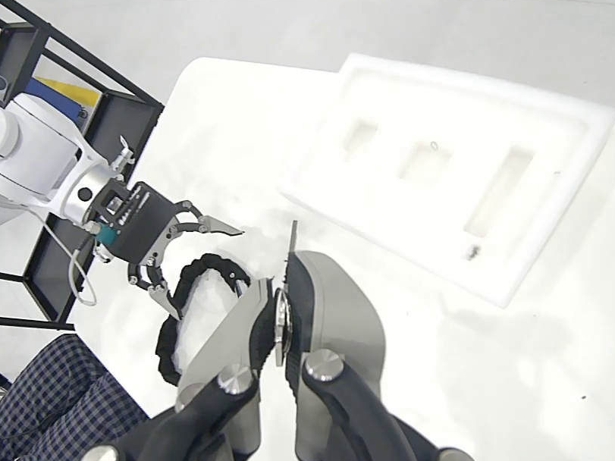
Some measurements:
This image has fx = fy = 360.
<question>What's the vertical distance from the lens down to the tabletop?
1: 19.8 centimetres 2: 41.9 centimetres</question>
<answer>2</answer>
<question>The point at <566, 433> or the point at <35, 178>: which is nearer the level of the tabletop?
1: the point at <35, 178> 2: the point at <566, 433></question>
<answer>2</answer>
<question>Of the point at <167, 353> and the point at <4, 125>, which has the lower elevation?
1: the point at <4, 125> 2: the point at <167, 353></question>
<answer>2</answer>
